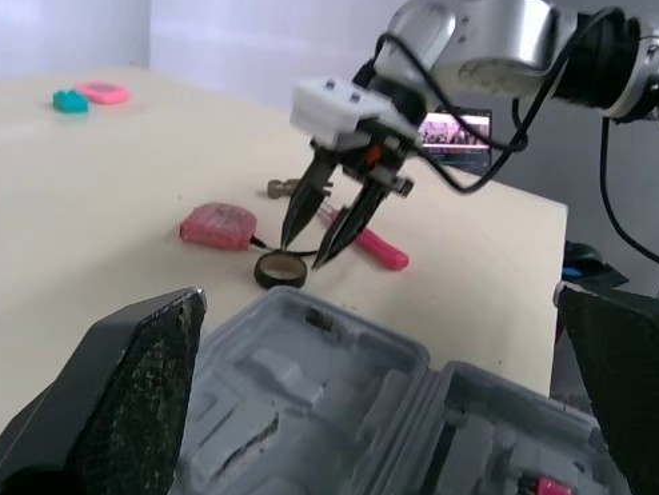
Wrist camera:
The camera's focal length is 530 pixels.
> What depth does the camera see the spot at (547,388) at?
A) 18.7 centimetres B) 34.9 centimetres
B)
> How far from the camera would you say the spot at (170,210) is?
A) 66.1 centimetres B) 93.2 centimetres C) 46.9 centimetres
C)
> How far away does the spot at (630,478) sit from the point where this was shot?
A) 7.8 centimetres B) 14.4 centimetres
A)
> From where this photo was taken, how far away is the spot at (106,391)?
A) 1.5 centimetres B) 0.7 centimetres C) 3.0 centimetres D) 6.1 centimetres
D)
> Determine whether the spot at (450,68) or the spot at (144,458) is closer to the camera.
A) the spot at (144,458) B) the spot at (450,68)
A)
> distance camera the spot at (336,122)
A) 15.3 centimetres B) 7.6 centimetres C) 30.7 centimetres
C)
